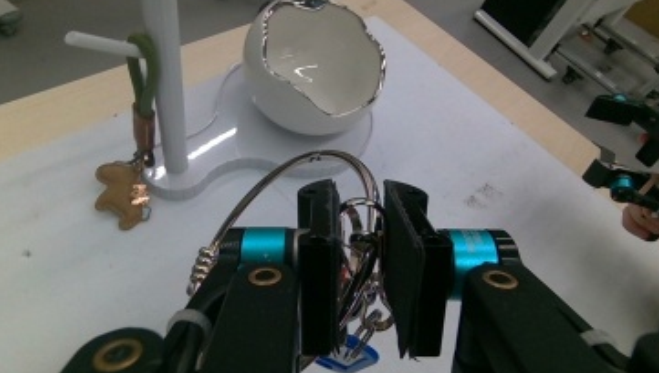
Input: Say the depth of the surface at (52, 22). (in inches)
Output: About 50.0 inches.
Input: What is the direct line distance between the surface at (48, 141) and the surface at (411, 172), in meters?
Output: About 0.351 meters.
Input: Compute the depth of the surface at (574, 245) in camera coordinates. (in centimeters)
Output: About 43.2 centimeters.
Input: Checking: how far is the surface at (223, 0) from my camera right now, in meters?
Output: About 1.568 meters.
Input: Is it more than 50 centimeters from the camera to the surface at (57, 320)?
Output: No.
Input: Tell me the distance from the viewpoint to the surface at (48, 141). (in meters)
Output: About 0.341 meters.
